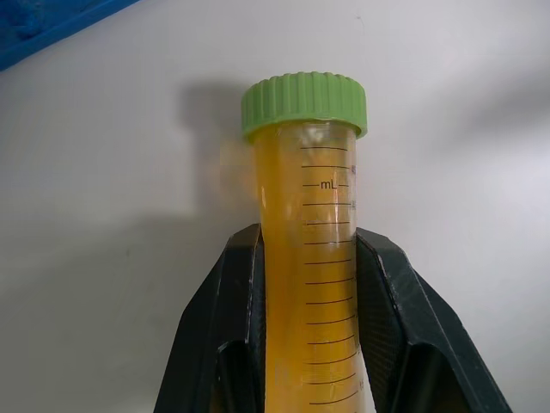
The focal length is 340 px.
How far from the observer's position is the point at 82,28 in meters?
0.10

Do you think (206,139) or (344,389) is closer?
(344,389)

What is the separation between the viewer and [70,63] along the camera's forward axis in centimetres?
10.4

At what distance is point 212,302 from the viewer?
0.07 m

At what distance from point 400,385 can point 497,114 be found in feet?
0.39

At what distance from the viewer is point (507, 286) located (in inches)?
5.06

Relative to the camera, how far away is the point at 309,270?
8.3 centimetres

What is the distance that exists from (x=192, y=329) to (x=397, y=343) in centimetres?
3.7

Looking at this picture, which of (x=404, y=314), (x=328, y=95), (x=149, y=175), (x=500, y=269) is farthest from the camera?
(x=500, y=269)

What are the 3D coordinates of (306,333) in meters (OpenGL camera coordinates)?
(0.007, -0.031, -0.083)

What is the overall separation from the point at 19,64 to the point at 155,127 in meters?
0.04

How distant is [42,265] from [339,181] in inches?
3.54

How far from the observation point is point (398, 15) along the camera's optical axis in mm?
128

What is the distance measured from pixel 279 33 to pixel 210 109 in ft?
0.12

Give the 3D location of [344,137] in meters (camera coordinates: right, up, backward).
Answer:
(0.017, 0.018, -0.087)

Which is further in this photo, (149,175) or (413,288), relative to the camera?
(149,175)

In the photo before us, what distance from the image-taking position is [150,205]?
107mm

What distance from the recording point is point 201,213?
0.11 meters

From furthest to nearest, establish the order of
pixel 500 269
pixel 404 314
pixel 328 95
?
pixel 500 269 → pixel 328 95 → pixel 404 314

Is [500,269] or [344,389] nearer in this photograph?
[344,389]

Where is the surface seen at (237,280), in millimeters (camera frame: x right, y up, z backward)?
(-8, -15, -70)

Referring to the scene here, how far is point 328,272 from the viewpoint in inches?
3.27

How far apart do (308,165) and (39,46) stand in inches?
3.54
